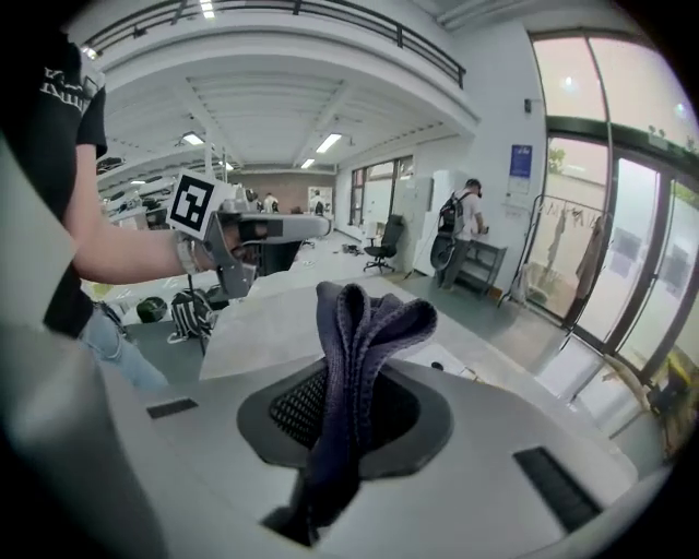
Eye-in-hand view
Input: Is point x=387, y=193 nearer to the camera than point x=419, y=150, or the other way round?
Output: point x=419, y=150
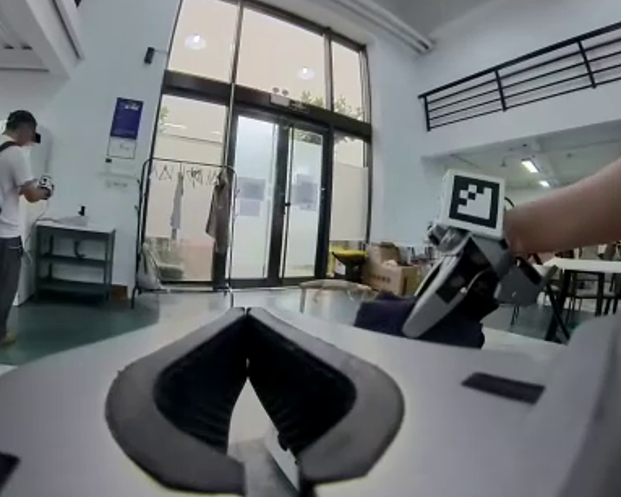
Input: Is point x=99, y=281 nearer to the camera than point x=321, y=142, or the other way round?
Output: point x=99, y=281
